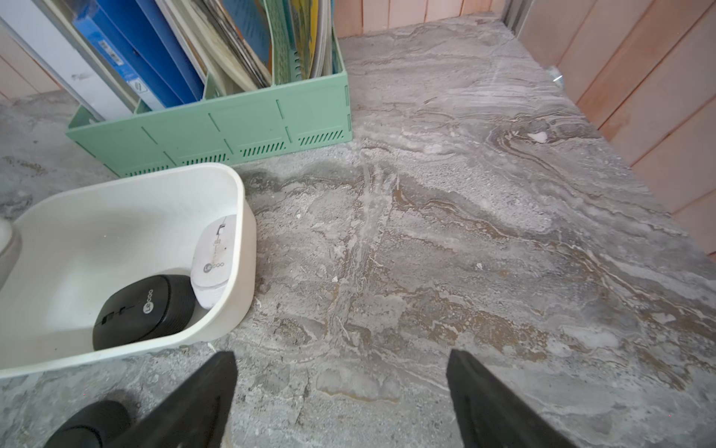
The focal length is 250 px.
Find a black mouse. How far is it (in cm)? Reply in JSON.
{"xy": [147, 310], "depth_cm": 23.0}
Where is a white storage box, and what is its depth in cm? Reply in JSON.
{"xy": [110, 234], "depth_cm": 31.8}
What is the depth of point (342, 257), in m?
0.270
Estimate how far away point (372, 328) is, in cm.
23.3
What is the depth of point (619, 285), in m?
0.226
